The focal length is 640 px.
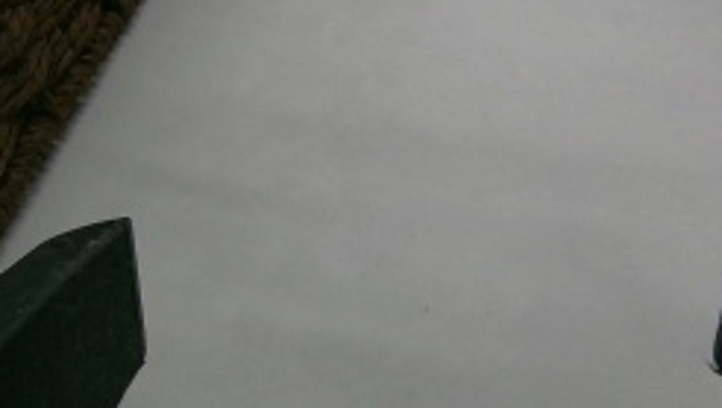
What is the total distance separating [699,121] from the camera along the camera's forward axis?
209mm

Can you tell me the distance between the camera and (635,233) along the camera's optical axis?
0.596 ft

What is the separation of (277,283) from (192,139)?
0.06m

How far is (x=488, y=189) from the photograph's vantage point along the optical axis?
18.8 centimetres

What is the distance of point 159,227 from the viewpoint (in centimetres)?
17.5

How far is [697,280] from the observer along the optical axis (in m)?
0.17

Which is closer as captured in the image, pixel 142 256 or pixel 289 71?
pixel 142 256

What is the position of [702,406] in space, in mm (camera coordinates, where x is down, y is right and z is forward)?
(49, 83, 153)

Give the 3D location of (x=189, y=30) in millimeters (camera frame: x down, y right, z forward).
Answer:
(-60, -60, 222)

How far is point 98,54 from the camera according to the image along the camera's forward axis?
201 mm

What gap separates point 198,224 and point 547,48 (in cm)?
13.6

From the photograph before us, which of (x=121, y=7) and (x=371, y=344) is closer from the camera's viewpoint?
(x=371, y=344)

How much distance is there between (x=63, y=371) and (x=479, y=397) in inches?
4.12

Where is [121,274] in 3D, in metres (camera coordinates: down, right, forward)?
(0.009, -0.031, 0.084)

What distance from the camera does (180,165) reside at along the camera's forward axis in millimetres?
188

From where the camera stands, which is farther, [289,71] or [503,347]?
[289,71]

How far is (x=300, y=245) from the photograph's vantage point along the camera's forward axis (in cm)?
17.4

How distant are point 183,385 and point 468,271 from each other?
0.08 metres

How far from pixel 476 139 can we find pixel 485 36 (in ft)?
0.16

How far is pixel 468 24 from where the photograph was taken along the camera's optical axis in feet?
0.76

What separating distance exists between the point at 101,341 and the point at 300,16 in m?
0.17
